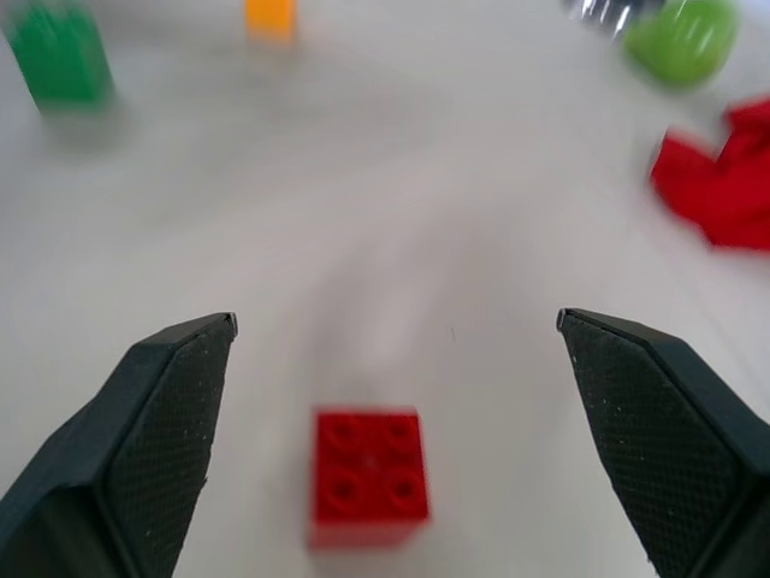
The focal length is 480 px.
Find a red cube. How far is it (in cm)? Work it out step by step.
Pixel: (367, 473)
Endpoints: (311, 479), (426, 479)
Apparent size = 426 − 311 = 115 px
True size ≈ 3.1 cm
Distance from the camera = focal length × true size ÷ apparent size = 480 × 3.1 ÷ 115 = 12.9 cm
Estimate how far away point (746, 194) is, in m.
0.28
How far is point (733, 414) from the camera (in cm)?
6.2
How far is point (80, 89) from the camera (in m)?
0.24
